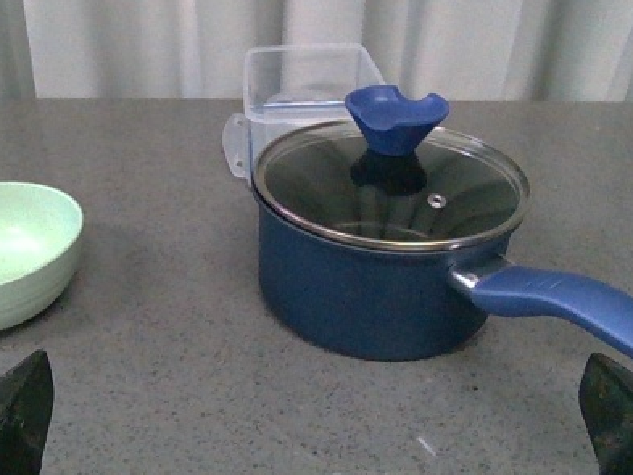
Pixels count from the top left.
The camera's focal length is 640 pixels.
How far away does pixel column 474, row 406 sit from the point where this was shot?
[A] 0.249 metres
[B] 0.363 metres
B
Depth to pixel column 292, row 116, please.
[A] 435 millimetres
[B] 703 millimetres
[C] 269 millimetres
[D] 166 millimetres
B
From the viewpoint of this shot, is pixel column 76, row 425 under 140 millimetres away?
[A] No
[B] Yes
A
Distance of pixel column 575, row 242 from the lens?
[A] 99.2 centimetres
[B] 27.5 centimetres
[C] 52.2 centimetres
C
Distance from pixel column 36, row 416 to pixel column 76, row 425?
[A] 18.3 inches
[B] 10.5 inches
B
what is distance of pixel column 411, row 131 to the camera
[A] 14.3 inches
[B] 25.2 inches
A
